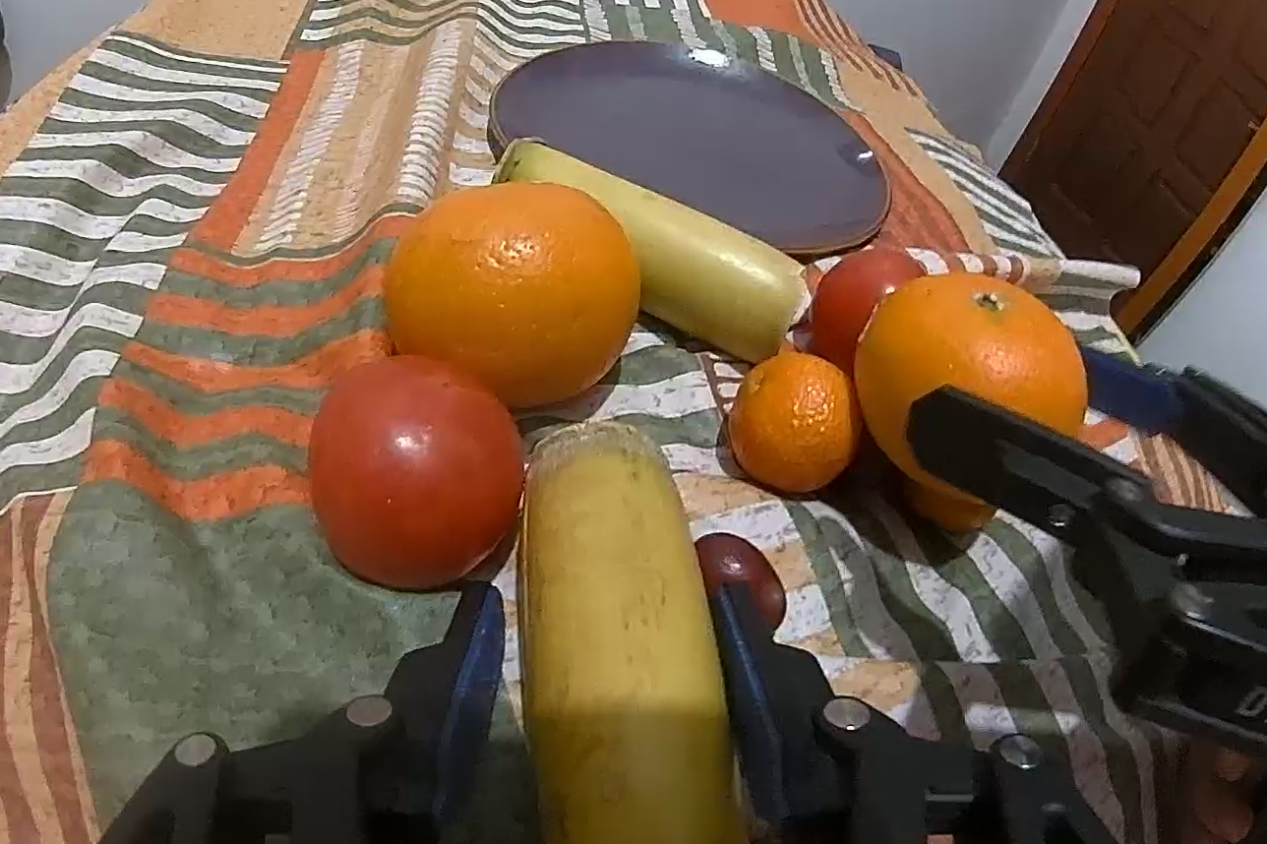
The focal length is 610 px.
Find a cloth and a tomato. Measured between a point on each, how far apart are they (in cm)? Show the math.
Cloth: pixel (185, 602), depth ≈ 10.5 cm
Tomato: pixel (414, 452), depth ≈ 10.9 cm
Gap in the image plane ≈ 6.5 cm
Depth gap = 10.9 − 10.5 = 0.4 cm
Straight-line distance = √(gap in the image plane² + depth gap²) = √(6.5² + 0.4²) = 6.5 cm
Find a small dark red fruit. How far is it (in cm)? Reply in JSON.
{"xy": [726, 558], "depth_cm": 12.6}
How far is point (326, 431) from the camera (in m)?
0.113
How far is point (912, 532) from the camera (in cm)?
15.9
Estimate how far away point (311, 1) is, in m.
0.285
